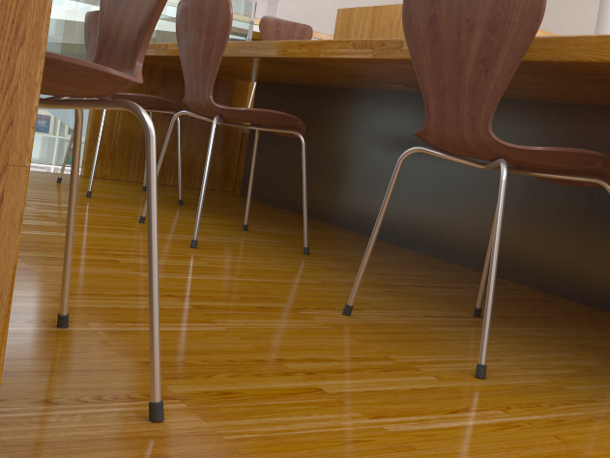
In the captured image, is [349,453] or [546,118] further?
[546,118]

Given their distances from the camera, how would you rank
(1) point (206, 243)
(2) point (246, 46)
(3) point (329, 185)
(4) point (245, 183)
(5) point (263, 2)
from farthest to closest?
(5) point (263, 2) > (4) point (245, 183) > (3) point (329, 185) > (2) point (246, 46) > (1) point (206, 243)

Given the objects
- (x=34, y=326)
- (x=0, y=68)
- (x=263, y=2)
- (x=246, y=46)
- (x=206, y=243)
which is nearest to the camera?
(x=0, y=68)

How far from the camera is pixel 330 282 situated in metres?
2.13

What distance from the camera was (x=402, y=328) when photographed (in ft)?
5.66

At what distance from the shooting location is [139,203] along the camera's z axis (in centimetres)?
323

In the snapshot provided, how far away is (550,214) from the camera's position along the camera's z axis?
8.13 feet

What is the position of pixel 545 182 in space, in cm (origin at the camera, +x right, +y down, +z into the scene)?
(71, -14, 250)

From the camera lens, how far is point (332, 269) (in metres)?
2.34

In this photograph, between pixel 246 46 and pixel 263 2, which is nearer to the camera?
pixel 246 46

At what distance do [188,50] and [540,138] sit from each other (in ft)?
3.55

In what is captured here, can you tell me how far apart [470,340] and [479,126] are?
446mm

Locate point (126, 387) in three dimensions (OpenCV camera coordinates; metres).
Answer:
(-0.23, 0.20, 1.13)

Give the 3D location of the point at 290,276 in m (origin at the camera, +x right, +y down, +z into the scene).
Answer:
(-0.03, 0.12, 2.13)

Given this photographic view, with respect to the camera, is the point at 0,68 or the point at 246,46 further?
the point at 246,46

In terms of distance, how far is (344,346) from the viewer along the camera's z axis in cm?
151

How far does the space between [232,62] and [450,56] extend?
153 cm

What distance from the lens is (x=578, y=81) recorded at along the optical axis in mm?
1819

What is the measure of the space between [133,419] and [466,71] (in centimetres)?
86

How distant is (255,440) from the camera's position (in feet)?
3.32

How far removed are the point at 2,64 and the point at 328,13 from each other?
12.1 metres

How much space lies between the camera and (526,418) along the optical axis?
1.24m

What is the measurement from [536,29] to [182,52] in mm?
1414
